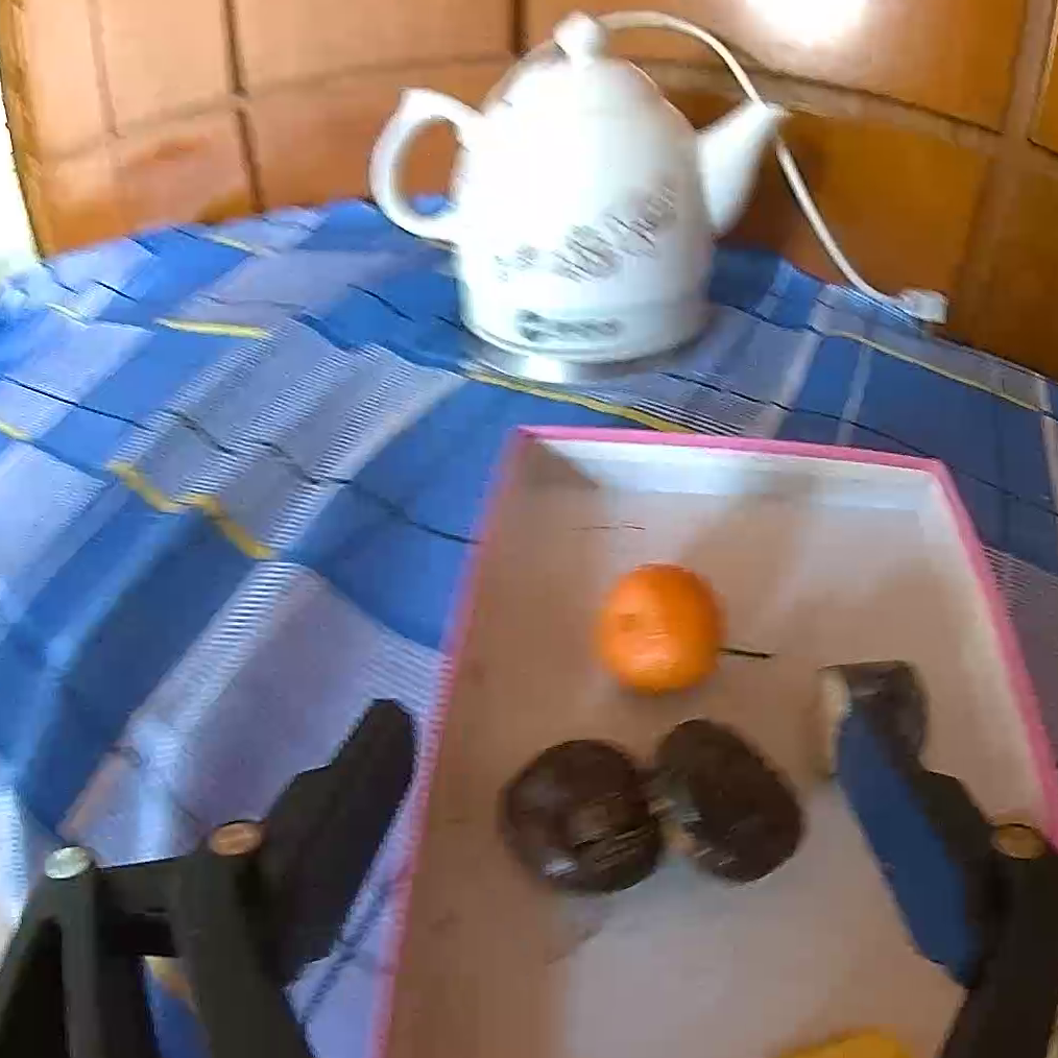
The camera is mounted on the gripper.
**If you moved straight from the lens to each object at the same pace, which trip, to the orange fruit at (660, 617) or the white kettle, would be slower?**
The white kettle

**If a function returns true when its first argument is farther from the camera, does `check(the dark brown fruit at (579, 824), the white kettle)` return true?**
No

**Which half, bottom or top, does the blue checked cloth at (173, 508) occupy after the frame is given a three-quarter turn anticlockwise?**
Top

